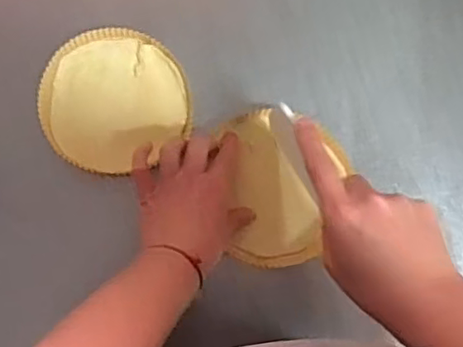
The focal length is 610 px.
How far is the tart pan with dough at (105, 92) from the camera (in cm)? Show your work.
Endpoints: (37, 101), (191, 101)
Physical size ~ 15.2 cm
Size in pixels = 191 - 37 = 154 px
Distance = focal length * physical size / size in pixels = 610 * 15.2 / 154 = 60.2 cm
